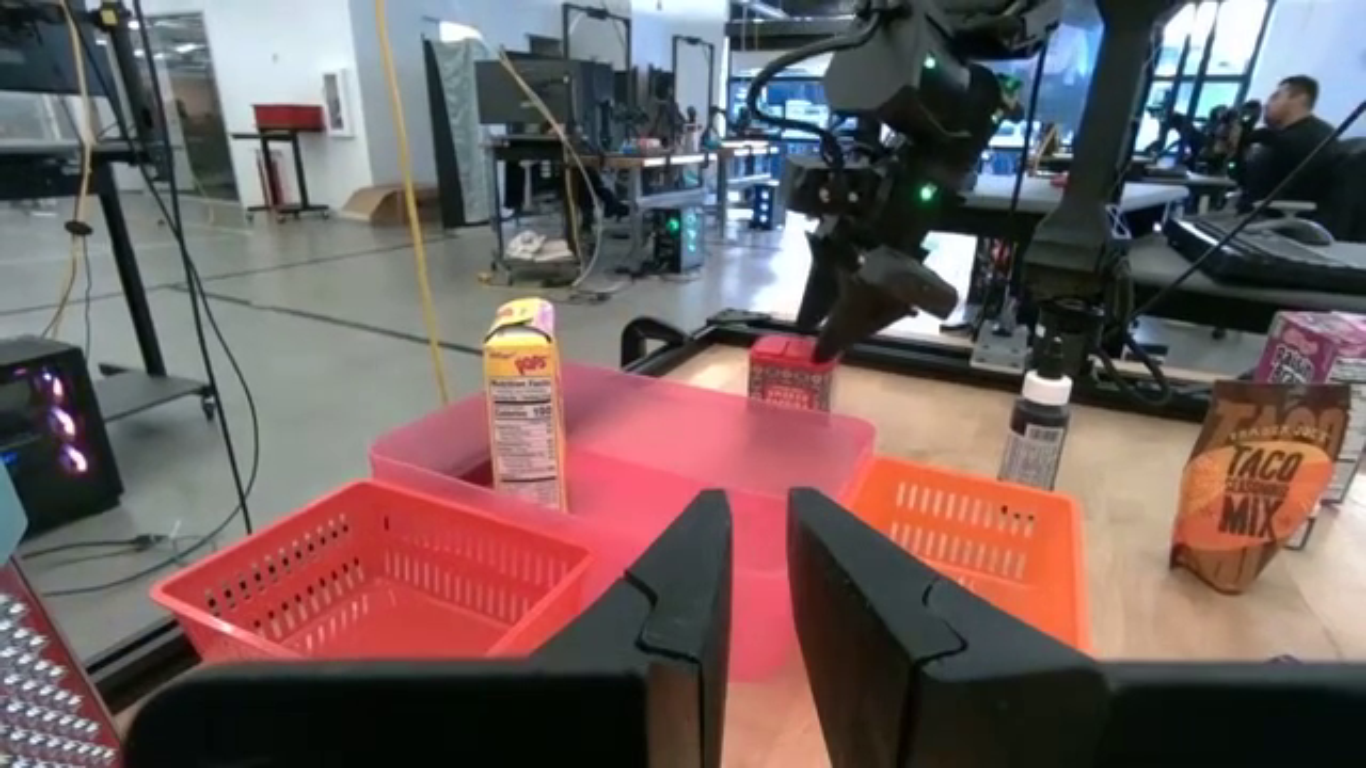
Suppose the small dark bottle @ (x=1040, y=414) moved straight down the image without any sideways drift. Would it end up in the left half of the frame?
No
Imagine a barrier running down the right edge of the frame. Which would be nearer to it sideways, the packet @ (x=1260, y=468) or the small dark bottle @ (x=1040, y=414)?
The packet
